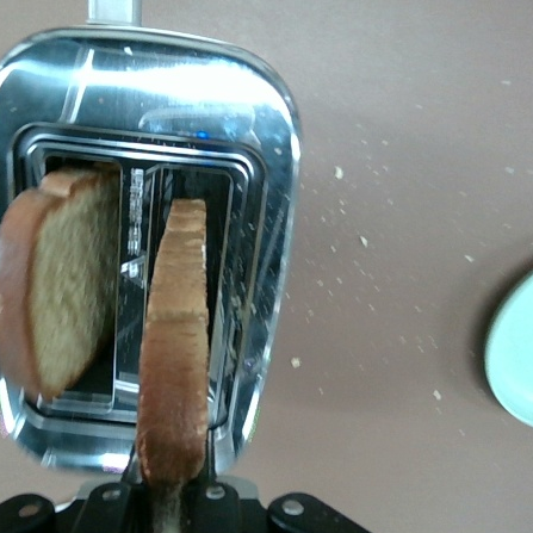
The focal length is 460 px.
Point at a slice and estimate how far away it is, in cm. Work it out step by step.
Pixel: (54, 253)
Endpoints: (52, 397), (56, 172)
Size in the image = √((56 − 52)² + (397 − 172)²) = 225 px
True size ≈ 10.6 cm
Distance = focal length × true size ÷ size in the image = 460 × 10.6 ÷ 225 = 21.7 cm
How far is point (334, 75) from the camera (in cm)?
36.1
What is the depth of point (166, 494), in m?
0.12
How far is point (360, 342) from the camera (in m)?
0.45
